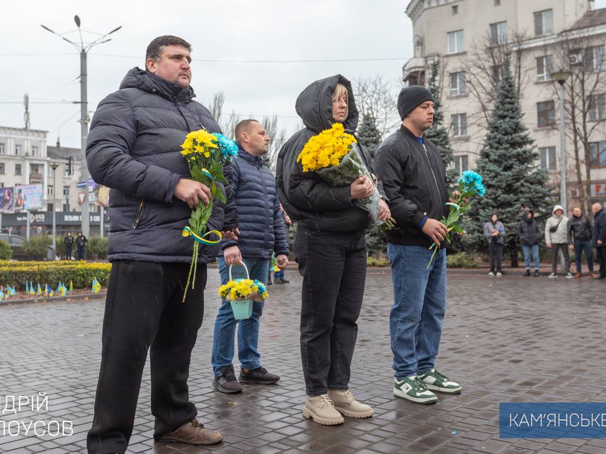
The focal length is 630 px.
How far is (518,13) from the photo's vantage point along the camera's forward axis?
39854 millimetres

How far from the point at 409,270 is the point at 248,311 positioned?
1317mm

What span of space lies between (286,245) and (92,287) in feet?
33.7

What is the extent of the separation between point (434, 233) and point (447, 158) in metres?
20.1

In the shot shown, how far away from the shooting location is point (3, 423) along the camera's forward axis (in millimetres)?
4188

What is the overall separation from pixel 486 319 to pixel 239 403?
5.27 meters

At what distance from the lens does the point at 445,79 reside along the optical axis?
1634 inches

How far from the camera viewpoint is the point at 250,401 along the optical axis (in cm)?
472

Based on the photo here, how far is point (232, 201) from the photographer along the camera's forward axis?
158 inches

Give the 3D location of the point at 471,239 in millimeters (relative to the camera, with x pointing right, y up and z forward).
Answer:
(5720, -435, 21463)

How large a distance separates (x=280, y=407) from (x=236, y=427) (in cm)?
53

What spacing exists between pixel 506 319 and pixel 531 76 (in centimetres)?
3429

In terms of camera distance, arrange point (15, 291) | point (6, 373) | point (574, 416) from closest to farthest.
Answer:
point (574, 416)
point (6, 373)
point (15, 291)

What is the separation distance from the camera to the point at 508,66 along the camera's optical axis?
81.3 feet

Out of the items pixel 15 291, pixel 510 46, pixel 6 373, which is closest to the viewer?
pixel 6 373

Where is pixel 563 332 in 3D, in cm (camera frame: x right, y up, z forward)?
(313, -127, 760)

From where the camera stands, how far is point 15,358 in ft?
21.2

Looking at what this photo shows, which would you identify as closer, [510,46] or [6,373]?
[6,373]

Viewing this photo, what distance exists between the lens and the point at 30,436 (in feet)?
12.8

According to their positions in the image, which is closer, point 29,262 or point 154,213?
point 154,213

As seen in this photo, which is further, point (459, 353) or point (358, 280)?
point (459, 353)

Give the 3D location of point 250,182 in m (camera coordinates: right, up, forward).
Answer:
(-0.44, 0.37, 5.32)

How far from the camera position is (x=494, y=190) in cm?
2188
